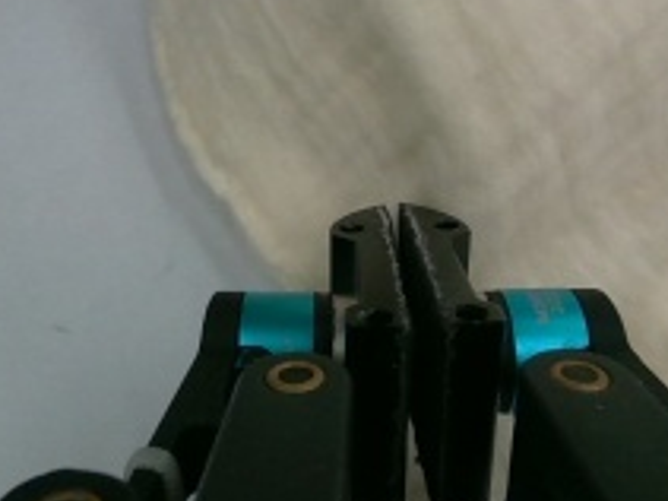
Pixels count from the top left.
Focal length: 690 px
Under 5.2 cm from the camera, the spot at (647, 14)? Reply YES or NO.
NO
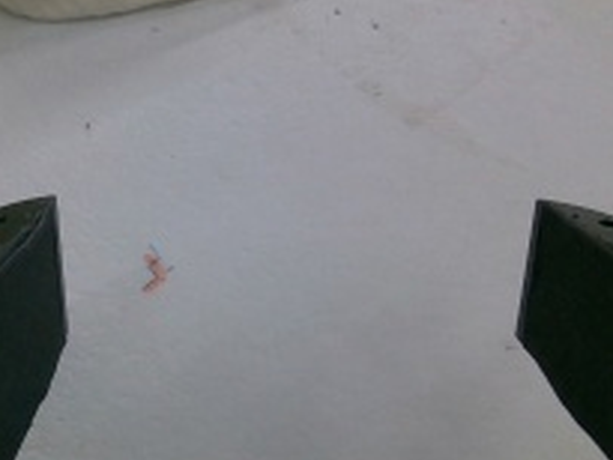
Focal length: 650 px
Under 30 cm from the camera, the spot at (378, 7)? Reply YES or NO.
YES
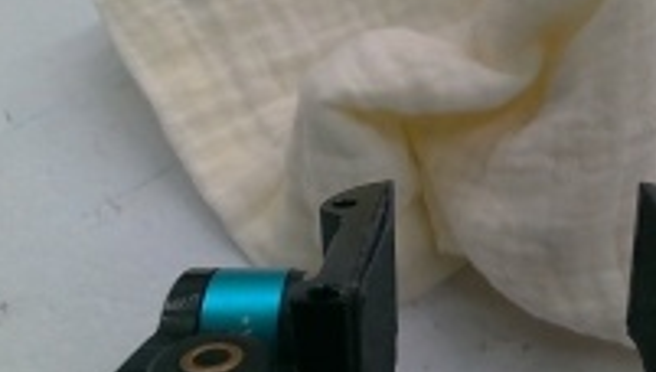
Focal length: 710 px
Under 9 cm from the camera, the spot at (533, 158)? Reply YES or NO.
NO
